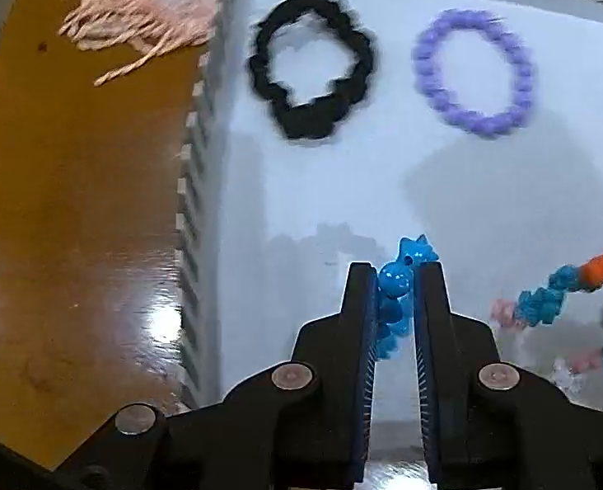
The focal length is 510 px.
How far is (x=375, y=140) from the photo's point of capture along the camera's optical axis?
0.22m

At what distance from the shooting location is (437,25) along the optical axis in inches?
8.91

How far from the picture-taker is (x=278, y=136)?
216 millimetres

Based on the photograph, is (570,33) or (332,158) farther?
(570,33)

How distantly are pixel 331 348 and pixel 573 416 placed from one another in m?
0.04

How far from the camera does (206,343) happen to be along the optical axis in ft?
0.62

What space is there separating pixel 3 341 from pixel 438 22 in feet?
0.84

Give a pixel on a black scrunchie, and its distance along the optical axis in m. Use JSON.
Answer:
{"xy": [313, 74], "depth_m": 0.223}

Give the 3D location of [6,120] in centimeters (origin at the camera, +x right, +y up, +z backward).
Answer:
(-15.1, 5.3, -21.8)

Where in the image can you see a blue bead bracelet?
[397, 282]

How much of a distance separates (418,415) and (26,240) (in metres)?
0.18

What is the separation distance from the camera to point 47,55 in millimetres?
227

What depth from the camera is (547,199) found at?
8.59 inches

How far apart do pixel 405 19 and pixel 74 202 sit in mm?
184

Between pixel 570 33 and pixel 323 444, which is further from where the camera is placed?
pixel 570 33

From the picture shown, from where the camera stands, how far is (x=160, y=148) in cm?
21.9

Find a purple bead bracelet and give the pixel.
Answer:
(474, 70)

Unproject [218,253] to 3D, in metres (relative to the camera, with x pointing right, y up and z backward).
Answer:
(-0.034, -0.004, -0.204)

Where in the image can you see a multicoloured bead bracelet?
(563, 304)

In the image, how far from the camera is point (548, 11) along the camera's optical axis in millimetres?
241
